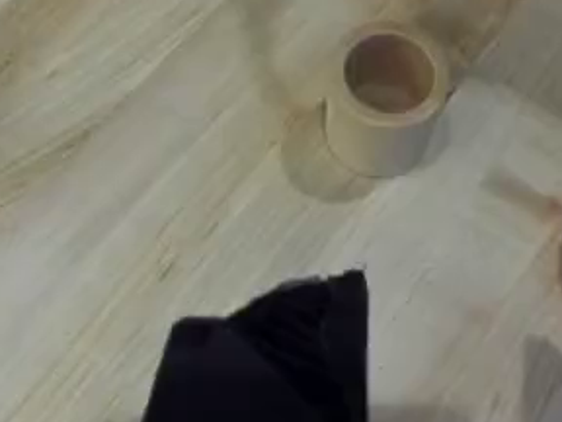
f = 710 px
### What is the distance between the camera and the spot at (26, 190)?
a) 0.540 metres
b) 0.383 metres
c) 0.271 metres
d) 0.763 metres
b) 0.383 metres

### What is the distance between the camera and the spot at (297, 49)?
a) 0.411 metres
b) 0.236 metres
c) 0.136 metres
a) 0.411 metres

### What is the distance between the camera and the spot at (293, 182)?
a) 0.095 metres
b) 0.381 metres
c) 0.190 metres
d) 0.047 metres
b) 0.381 metres

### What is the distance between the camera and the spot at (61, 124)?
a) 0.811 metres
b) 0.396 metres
b) 0.396 metres

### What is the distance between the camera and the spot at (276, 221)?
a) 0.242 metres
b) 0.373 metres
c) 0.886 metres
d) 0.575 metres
b) 0.373 metres

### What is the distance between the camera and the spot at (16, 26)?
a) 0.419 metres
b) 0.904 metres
a) 0.419 metres

